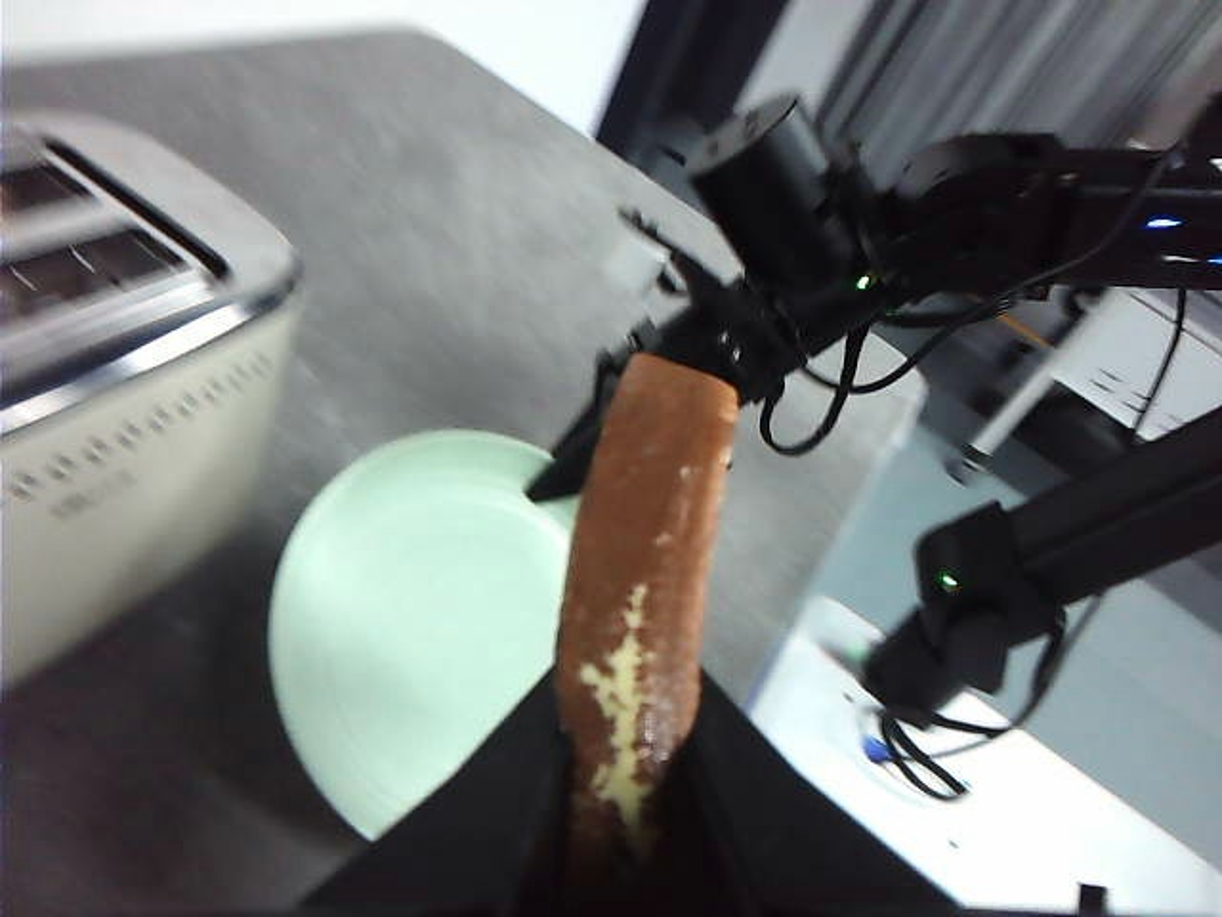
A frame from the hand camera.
From one end to the other, the bread at (640, 554) is roughly 0.053 m.
From where the picture was taken, the bread at (640, 554) is about 0.084 m away.
The camera sees the toaster at (115, 423) at a depth of 0.316 m.
In reality, the bread at (640, 554) is 0.014 m wide.
The plate at (411, 633) appears at a camera distance of 0.414 m.
